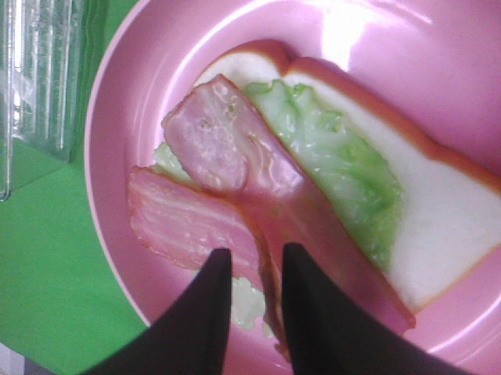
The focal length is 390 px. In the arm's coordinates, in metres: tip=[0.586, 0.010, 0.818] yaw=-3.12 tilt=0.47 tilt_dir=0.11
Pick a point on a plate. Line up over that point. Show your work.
Plate: at (428, 55)
Going straight down, the gripper lands at: (295, 216)
Offset right in the image ≈ 0.036 m
Offset up in the image ≈ 0.060 m
Image right, in the arm's axes = (cos(yaw), sin(yaw)) = (cos(-3.12), sin(-3.12)) = (-1.000, -0.022)
Image up, in the arm's axes = (-sin(yaw), cos(yaw)) = (0.022, -1.000)
Move = offset right × image right + offset up × image up = 0.036 × (-1.000, -0.022) + 0.060 × (0.022, -1.000) = (-0.035, -0.061) m
Goal = tip + move = (0.586, 0.010) + (-0.035, -0.061) = (0.551, -0.051) m
Length of the move = √((-0.035)² + (-0.061)²) = 0.070 m
Already lined up (within 0.02 m)? 0.070 ≥ 0.02, so no
